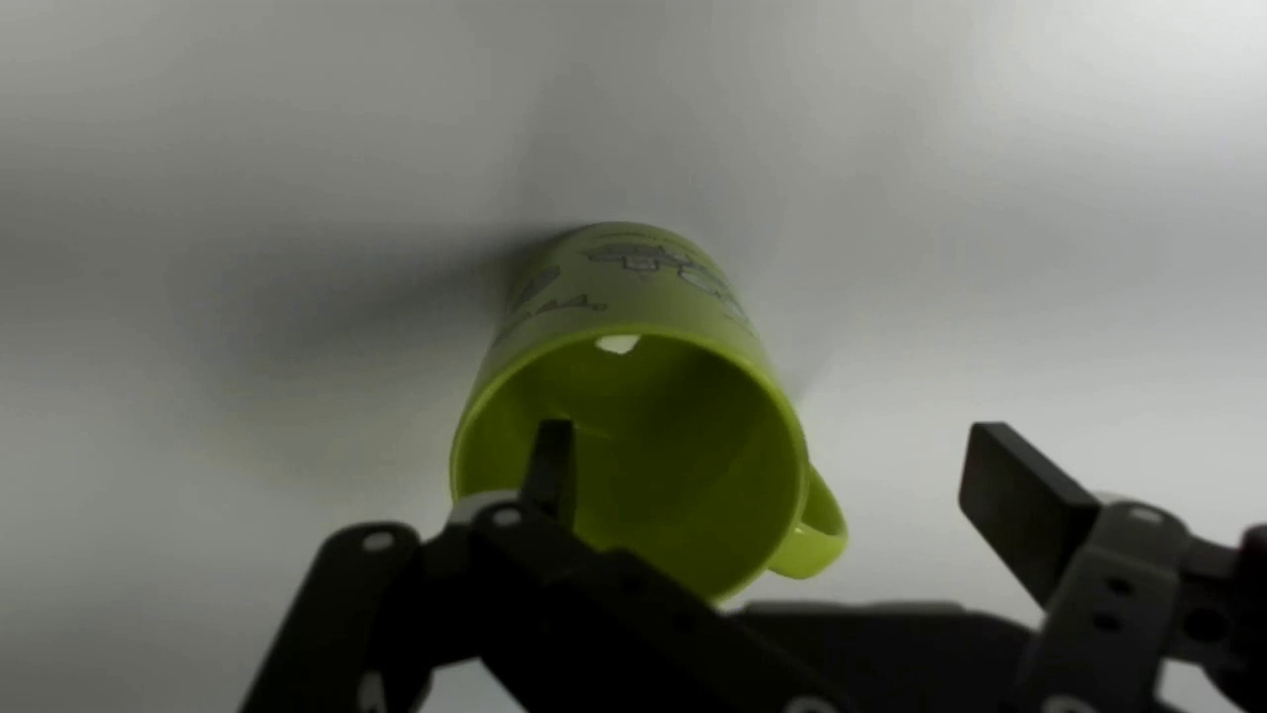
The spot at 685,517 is 61 mm above the table.
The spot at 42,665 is 0 mm above the table.
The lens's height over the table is 239 mm.
